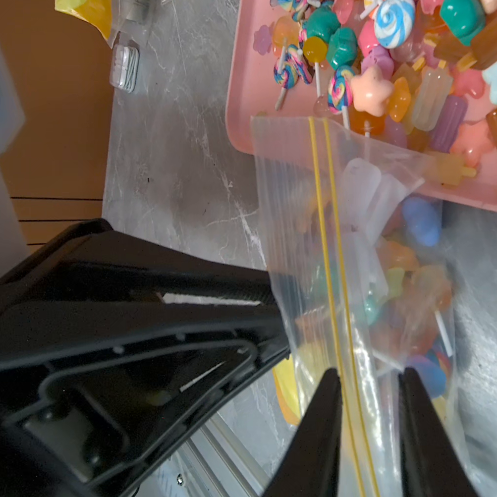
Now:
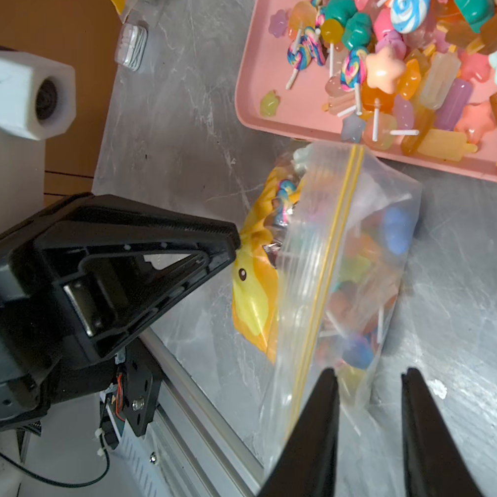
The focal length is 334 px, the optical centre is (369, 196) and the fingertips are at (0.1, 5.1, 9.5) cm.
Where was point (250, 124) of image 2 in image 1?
[242, 146]
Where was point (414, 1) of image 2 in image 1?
[398, 14]
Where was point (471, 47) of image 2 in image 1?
[463, 63]
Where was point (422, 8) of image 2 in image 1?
[407, 20]
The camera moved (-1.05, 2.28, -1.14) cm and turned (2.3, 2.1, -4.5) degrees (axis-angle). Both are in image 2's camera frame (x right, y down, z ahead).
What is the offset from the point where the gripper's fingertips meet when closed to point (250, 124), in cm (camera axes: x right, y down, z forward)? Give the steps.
Same point in image 1: (242, 146)
Lens distortion: small, but non-square pixels can throw off triangulation
Depth by eye ≈ 28.6 cm
Right of the camera ≈ -10.2 cm
Down from the camera ≈ -5.8 cm
Offset = (right, down, depth) - fingertips = (-10.2, -5.8, 28.6) - (0.1, 5.1, 9.5) = (-10.3, -10.9, 19.1) cm
If I closed now, would that point be between the fingertips? no
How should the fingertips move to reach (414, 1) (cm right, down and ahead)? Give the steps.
Same point in image 1: (398, 14)
Lens distortion: small, but non-square pixels can throw off triangulation
Depth by eye ≈ 19.1 cm
Right of the camera ≈ 2.6 cm
Down from the camera ≈ -10.4 cm
Offset = (right, down, depth) - fingertips = (2.6, -10.4, 19.1) - (0.1, 5.1, 9.5) = (2.5, -15.5, 9.6) cm
If I closed now, would that point be between the fingertips? no
